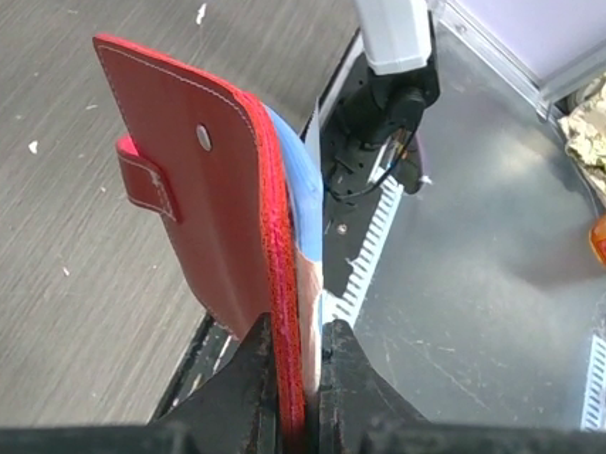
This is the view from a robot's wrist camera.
Query: depth from camera for the spot at pixel (476, 217)
Options: 142.7 centimetres | 75.0 centimetres
Result: 75.0 centimetres
Query: please estimate depth for the spot at pixel (88, 341)
Options: 137.2 centimetres | 234.5 centimetres | 80.3 centimetres | 47.0 centimetres
Result: 47.0 centimetres
Query: Distance of the spot at pixel (476, 217) relative to the spot at pixel (33, 331)?
Options: 215.2 centimetres | 51.6 centimetres | 105.4 centimetres
Result: 51.6 centimetres
Query: Tell me if the spot at pixel (592, 24) is beyond 40 centimetres from the camera.
Options: No | Yes
Result: Yes
Query: Check if the spot at pixel (132, 233) is closer to camera than the spot at pixel (68, 410).
Options: Yes | No
Result: No
Query: Tell me how far into the scene the spot at pixel (33, 331) sits, measured from the camera.
Options: 104.1 centimetres | 29.8 centimetres | 45.2 centimetres | 68.6 centimetres
Result: 45.2 centimetres
